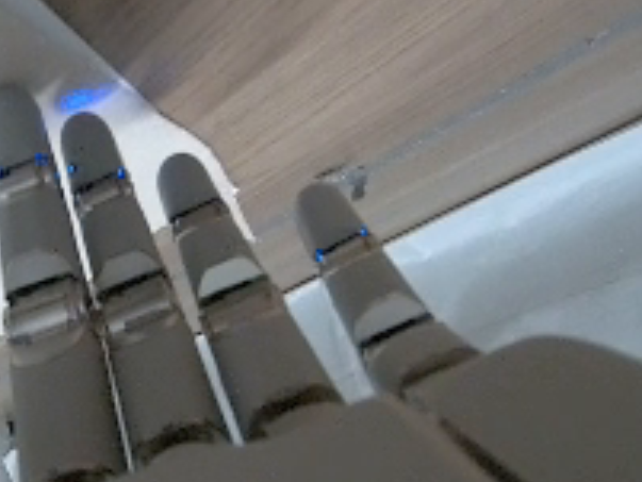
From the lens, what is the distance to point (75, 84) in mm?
174

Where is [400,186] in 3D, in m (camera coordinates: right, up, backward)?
(0.040, 0.029, -0.473)

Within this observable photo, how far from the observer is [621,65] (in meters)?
0.409

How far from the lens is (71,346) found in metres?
0.100

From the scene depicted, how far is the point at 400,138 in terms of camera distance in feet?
1.197

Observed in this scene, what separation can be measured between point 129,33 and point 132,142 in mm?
54

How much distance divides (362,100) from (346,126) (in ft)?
0.066

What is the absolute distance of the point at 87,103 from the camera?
18.5cm

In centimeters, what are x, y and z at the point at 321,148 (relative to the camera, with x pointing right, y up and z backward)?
(-0.3, 3.6, -32.4)

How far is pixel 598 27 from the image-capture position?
33.1 centimetres

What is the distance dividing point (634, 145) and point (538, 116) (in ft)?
0.497

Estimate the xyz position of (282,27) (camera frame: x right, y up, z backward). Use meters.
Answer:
(-0.012, 0.053, -0.203)

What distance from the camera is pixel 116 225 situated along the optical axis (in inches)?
4.91

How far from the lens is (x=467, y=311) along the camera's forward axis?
0.645m

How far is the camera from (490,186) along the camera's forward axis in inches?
23.71

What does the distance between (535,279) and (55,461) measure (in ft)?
1.835

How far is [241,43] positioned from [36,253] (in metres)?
0.105
